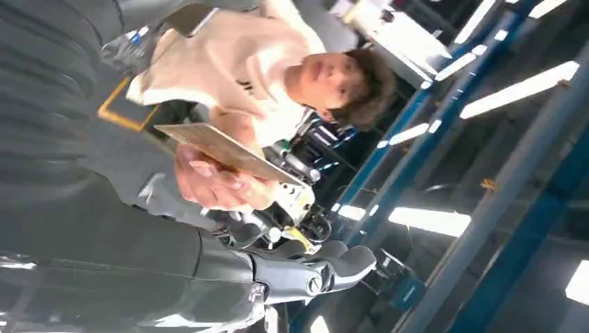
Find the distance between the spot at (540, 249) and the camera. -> ~2338 millimetres
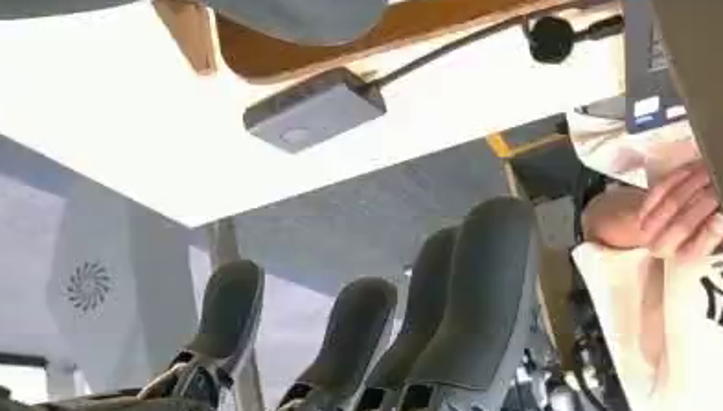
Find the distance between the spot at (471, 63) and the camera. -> ~475 millimetres
